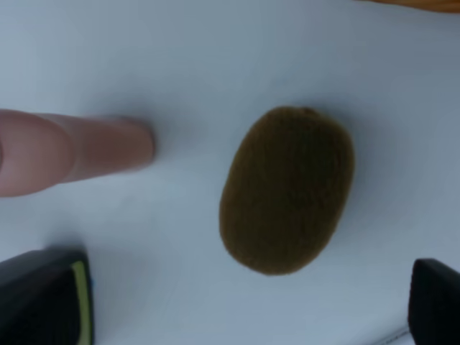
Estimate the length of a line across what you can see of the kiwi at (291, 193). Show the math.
Actual size ≈ 5.3 cm
Edges: (229, 169), (341, 212)
Size in the image = sqrt((341 - 229)^2 + (212 - 169)^2) = 120 px
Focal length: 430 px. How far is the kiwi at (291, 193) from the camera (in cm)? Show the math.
Distance from the camera = focal length * actual size / size in the image = 430 * 5.3 / 120 = 19.0 cm
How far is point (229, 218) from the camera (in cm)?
18.9
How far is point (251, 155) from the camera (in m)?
0.188
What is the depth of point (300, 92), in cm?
21.8
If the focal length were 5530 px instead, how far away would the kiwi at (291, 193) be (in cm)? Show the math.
Distance from the camera = focal length * actual size / size in the image = 5530 * 5.3 / 120 = 244.2 cm
